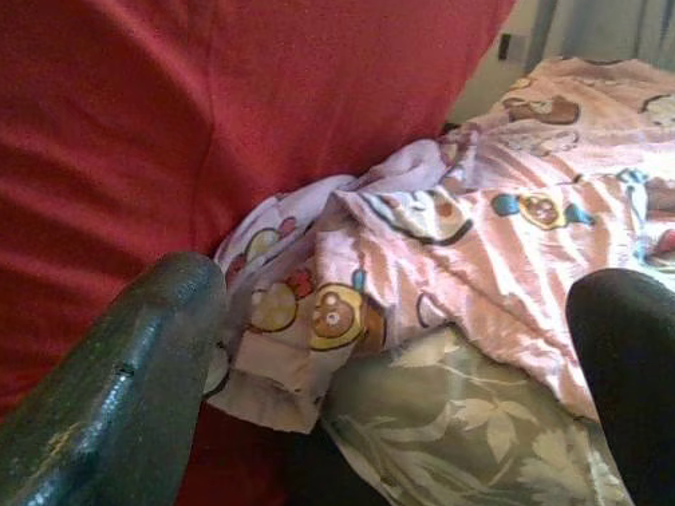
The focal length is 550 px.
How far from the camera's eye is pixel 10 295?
0.422 m

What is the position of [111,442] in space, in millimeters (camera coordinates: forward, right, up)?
(59, -24, -21)

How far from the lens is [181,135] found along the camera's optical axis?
1.523ft

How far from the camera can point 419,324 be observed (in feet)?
1.879

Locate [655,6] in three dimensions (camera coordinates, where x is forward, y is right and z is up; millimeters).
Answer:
(1371, 837, 651)

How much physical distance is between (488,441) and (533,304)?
155 millimetres

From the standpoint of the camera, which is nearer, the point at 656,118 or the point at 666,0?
the point at 656,118

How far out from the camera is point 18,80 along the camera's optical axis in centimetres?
34.2

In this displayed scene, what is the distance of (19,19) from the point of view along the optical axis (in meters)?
0.322

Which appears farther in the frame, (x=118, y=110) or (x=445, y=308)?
(x=445, y=308)

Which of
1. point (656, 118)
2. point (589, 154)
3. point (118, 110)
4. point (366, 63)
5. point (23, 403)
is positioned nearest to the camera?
point (23, 403)

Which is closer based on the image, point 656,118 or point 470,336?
point 470,336

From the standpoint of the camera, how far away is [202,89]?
0.449 m

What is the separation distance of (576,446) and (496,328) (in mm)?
137

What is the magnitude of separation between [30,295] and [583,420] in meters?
0.495

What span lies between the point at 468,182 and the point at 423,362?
38.4cm

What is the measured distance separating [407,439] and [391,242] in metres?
0.216

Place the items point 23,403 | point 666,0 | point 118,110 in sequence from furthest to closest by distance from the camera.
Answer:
point 666,0
point 118,110
point 23,403

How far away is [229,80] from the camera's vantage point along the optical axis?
476 mm

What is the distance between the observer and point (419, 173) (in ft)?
2.511

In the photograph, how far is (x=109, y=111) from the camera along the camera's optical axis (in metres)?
0.397

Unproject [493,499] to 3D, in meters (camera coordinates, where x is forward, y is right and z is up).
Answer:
(0.537, 0.157, -0.250)

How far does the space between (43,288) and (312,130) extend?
357mm
